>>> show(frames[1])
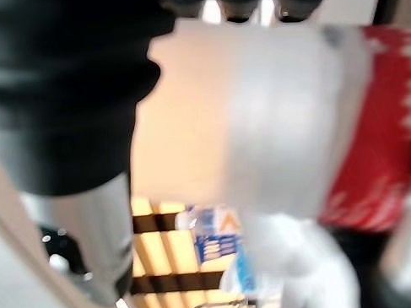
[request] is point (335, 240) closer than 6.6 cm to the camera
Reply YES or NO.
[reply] NO.
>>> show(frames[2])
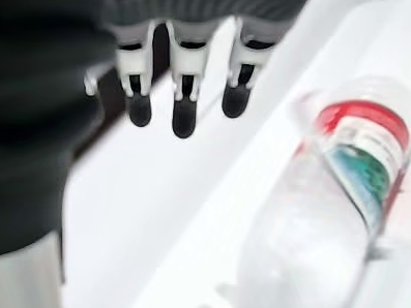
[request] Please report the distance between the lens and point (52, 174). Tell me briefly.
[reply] Roughly 5.8 cm.
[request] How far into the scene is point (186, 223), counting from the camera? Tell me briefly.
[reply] Maybe 35.6 cm.
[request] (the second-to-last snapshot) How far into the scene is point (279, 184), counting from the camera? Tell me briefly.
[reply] Roughly 9.1 cm.
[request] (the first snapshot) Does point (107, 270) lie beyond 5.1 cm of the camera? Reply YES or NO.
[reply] YES.
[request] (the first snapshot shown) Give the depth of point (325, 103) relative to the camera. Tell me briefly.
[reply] 8.1 cm.
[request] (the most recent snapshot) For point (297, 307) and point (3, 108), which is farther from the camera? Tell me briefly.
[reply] Probably point (297, 307).
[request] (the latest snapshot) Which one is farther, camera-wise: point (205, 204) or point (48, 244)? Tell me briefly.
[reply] My answer is point (205, 204).
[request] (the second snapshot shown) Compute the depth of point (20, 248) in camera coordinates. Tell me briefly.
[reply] 6.2 cm or so.
